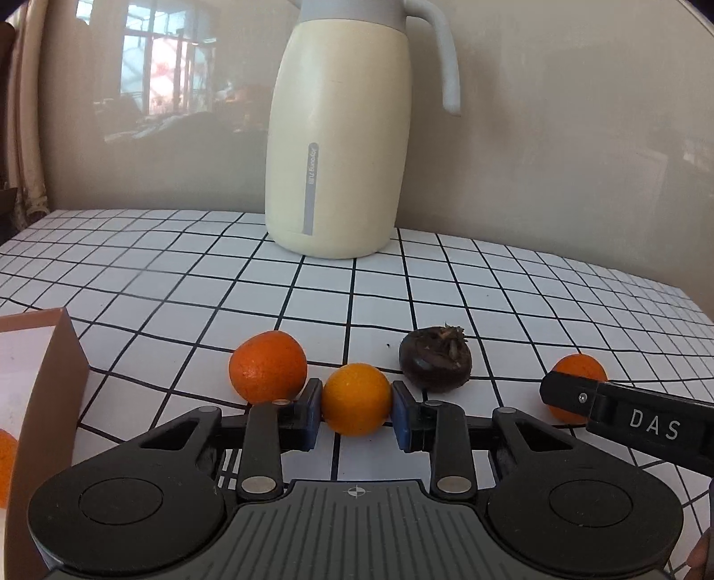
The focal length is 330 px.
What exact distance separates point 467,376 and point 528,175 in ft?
1.083

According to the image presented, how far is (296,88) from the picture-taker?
0.753ft

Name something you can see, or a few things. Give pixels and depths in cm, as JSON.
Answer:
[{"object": "cream jug", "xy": [339, 147], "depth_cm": 24.8}]

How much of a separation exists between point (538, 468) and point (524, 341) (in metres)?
0.198

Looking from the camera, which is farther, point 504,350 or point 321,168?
point 321,168

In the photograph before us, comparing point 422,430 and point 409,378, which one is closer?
point 422,430

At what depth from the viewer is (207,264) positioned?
279 mm

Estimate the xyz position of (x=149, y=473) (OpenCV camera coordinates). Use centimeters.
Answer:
(-4.5, 3.6, 5.6)

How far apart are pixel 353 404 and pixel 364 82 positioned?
0.783ft

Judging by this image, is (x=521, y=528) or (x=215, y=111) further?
(x=215, y=111)

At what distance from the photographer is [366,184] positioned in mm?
273

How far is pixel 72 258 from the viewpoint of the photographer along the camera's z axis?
0.868 ft

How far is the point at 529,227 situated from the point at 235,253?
0.377 metres

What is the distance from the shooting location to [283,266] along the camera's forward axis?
290 mm

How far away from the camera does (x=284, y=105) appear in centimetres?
24.1

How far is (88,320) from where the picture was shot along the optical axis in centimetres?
19.5

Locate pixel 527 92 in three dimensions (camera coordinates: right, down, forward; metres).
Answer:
(0.214, -0.271, 0.314)

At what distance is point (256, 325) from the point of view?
0.220 meters
